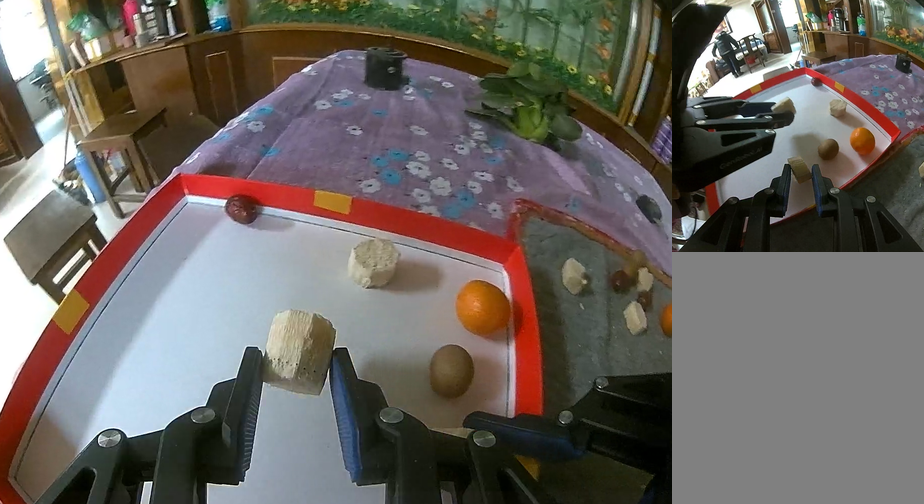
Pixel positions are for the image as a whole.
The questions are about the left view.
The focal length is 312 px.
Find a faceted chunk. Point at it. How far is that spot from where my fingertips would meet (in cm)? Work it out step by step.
Where the fingertips would meet: at (293, 365), depth ≈ 13.1 cm
Faceted chunk: at (301, 350), depth ≈ 10.9 cm
Forward = object depth − fingertip depth = 10.9 − 13.1 = -2.2 cm
Right of the fingertips ≈ 0.3 cm
Down from the fingertips ≈ -1.1 cm
Distance = √(forward² + right² + down²) = √((-2.2)² + 0.3² + (-1.1)²) = 2.5 cm
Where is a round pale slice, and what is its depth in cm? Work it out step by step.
Pixel: (373, 262)
Edges: (370, 288), (376, 237)
Apparent size = √((376 − 370)² + (288 − 237)²) = 51 px
Physical size ≈ 3.0 cm
Distance from the camera = focal length × physical size ÷ apparent size = 312 × 3.0 ÷ 51 = 18.4 cm
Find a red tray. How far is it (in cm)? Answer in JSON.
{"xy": [523, 317], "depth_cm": 14.4}
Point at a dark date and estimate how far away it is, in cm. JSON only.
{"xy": [241, 209], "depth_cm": 21.1}
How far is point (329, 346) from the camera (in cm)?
11.6
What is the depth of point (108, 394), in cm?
14.2
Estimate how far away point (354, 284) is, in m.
0.183
